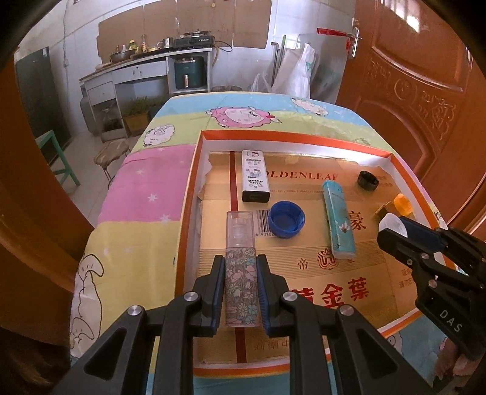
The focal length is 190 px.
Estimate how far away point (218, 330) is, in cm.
10.9
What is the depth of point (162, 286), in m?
0.125
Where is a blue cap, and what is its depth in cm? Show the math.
Pixel: (285, 217)
Endpoints: (286, 200), (286, 238)
Size in pixels = 238 - 200 = 38 px
Physical size ≈ 3.2 cm
Distance = focal length * physical size / size in pixels = 190 * 3.2 / 38 = 16.0 cm
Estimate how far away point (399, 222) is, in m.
0.125
